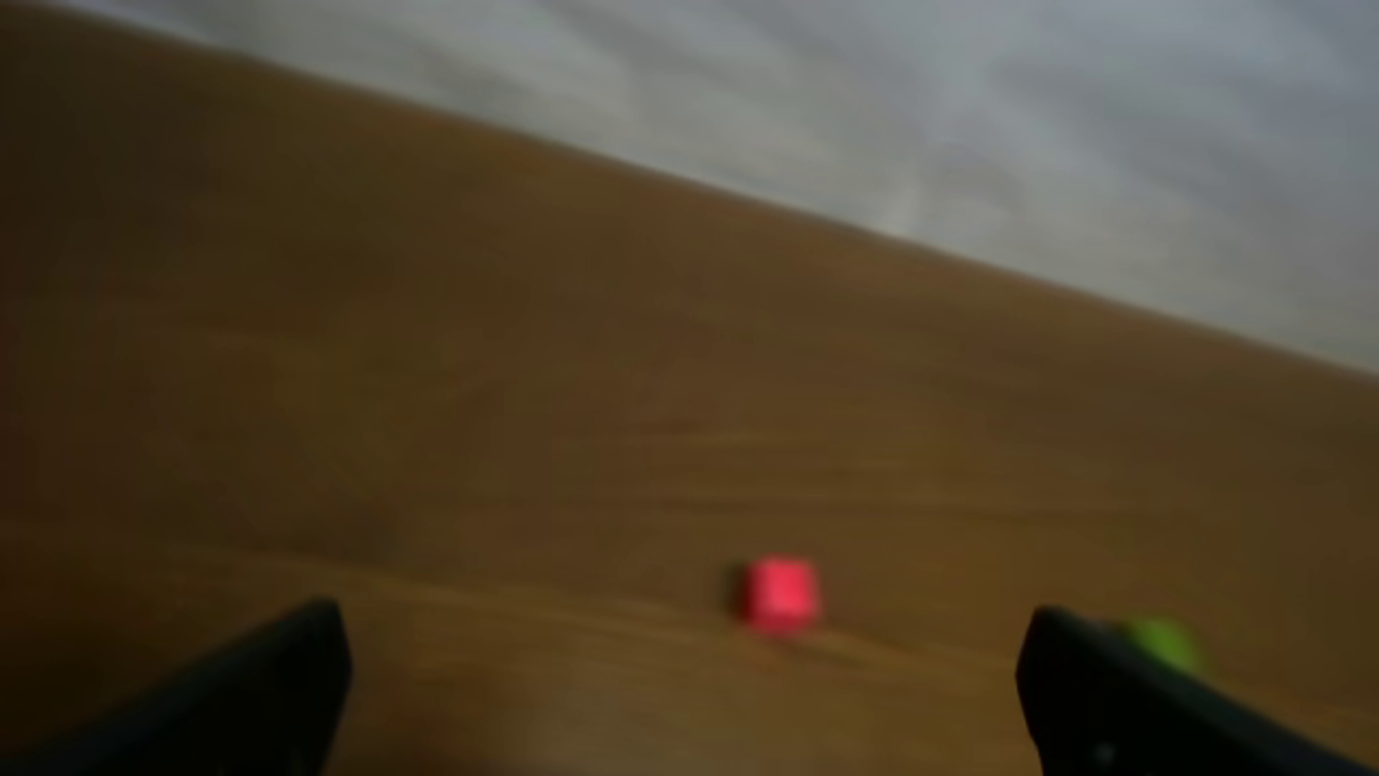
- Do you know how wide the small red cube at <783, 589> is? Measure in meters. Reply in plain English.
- The physical width of the small red cube at <783, 589> comes out to 0.033 m.
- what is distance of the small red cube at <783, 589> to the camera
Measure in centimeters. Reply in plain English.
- The small red cube at <783, 589> has a depth from the camera of 32.6 cm.
